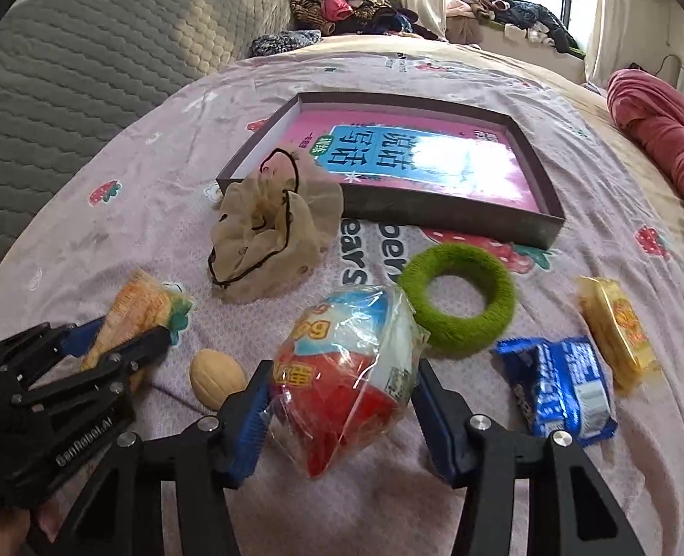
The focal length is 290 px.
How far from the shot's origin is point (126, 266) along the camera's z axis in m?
0.208

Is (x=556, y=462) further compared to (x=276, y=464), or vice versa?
(x=276, y=464)

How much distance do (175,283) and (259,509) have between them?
166 mm

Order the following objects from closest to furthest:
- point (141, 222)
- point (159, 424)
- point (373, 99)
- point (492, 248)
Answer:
point (159, 424)
point (492, 248)
point (141, 222)
point (373, 99)

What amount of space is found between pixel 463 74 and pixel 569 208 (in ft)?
1.614

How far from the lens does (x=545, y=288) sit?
17.7 cm

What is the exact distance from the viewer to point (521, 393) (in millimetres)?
127

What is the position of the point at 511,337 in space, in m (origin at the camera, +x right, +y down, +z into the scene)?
(0.102, 0.035, 0.153)

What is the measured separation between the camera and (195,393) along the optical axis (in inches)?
5.39

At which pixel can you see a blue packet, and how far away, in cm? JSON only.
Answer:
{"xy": [561, 388], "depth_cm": 11.0}

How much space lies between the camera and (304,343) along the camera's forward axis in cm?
9.1

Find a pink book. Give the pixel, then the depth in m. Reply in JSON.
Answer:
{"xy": [424, 161], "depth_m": 0.280}

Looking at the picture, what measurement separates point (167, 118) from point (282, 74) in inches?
10.30

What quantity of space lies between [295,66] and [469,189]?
57.9 centimetres

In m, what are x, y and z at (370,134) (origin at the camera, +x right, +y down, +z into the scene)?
(0.034, -0.173, 0.321)

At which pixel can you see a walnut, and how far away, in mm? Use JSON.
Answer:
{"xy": [217, 378], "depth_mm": 134}

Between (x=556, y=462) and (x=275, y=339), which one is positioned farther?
(x=275, y=339)

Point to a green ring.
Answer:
(460, 307)

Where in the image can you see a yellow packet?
[617, 331]

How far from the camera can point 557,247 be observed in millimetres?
205

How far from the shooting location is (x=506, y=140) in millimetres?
312

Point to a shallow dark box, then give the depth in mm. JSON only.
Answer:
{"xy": [443, 216], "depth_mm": 214}

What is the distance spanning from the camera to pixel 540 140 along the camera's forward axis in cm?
32.1
